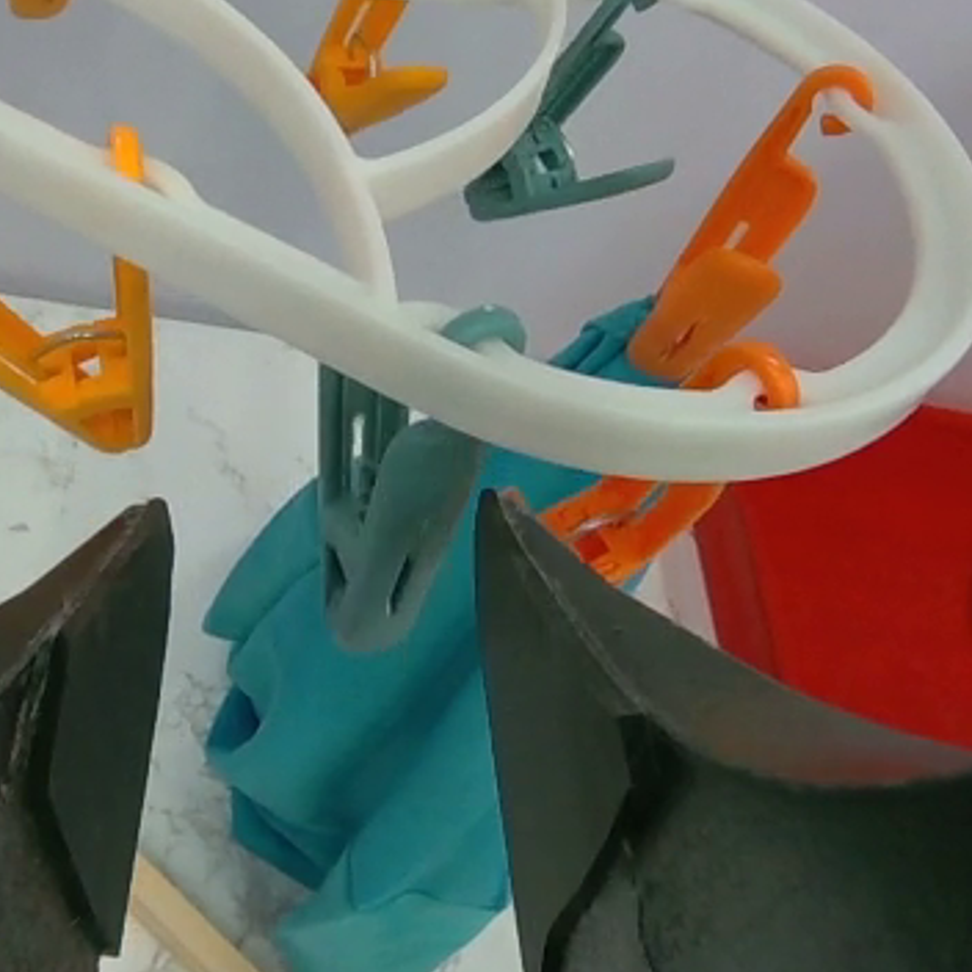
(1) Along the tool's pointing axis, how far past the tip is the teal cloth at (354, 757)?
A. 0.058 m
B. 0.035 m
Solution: A
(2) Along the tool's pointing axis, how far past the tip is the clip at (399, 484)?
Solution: 0.006 m.
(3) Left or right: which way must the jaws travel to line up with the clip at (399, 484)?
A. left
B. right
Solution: B
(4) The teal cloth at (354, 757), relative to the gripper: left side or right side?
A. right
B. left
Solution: A
